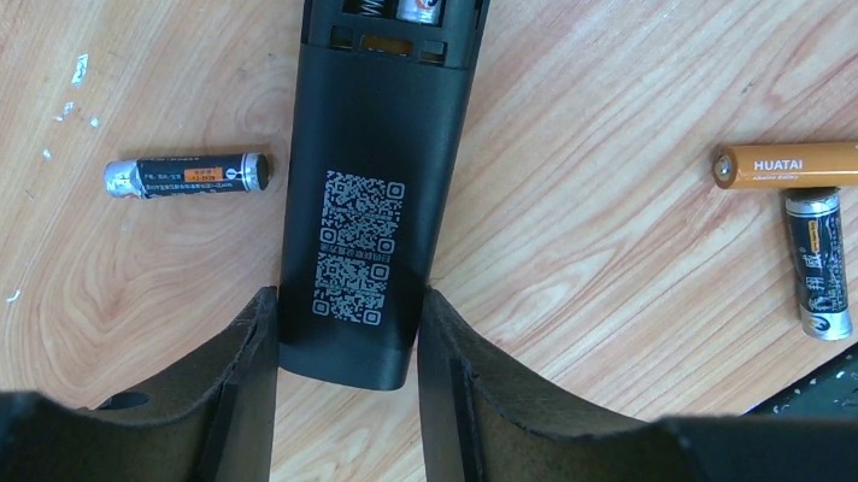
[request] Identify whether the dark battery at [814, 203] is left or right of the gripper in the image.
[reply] Right
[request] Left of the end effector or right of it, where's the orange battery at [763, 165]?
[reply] Right
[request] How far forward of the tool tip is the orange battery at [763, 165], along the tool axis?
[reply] 8 mm
